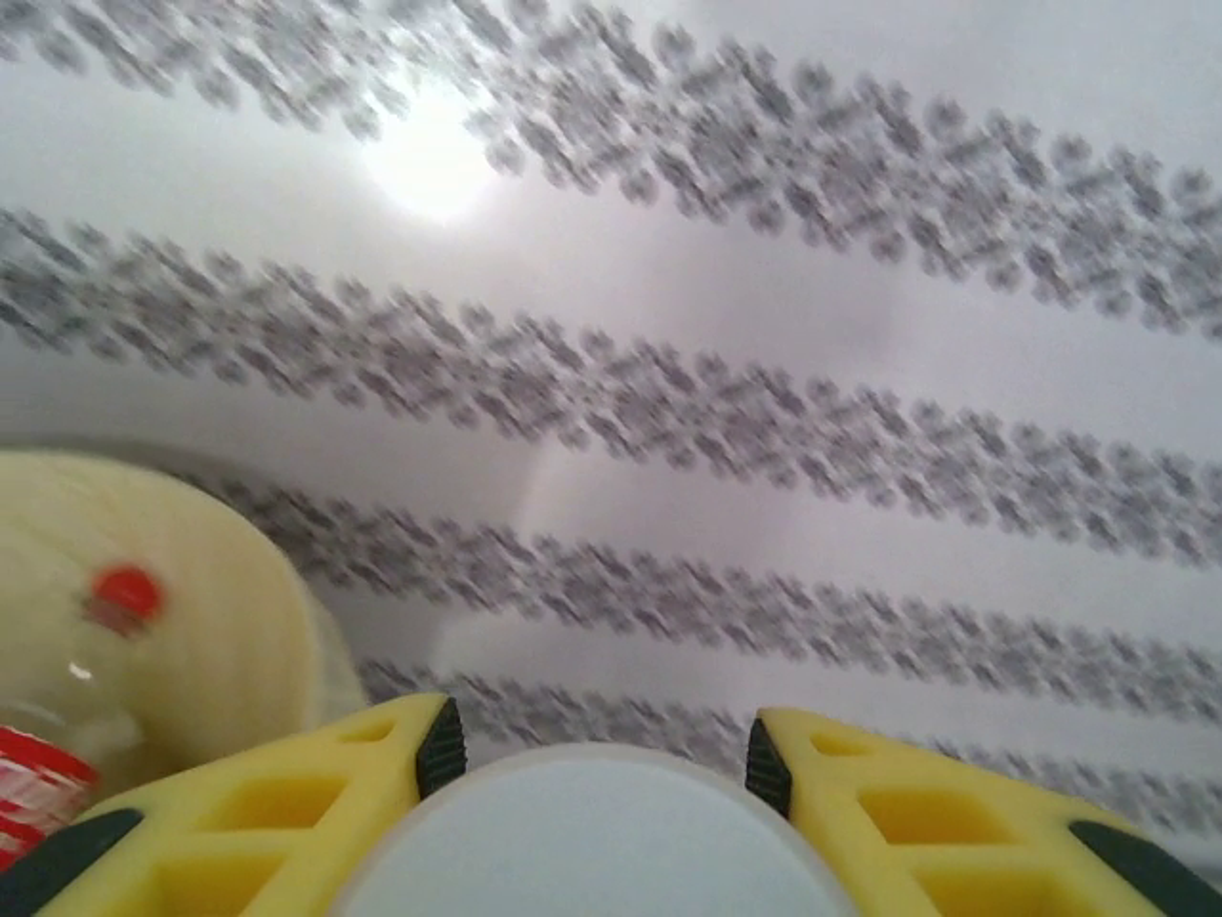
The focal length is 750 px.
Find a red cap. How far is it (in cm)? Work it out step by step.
Pixel: (128, 587)
Edge pixels: (97, 573), (163, 604)
Apparent size = √((163 − 97)² + (604 − 573)²) = 73 px
Real size ≈ 3.3 cm
Distance = focal length × real size ÷ apparent size = 750 × 3.3 ÷ 73 = 33.9 cm
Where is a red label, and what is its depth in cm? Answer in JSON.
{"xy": [44, 782], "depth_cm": 28.1}
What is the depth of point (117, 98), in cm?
30.9
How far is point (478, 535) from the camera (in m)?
0.444
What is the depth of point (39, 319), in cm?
36.4
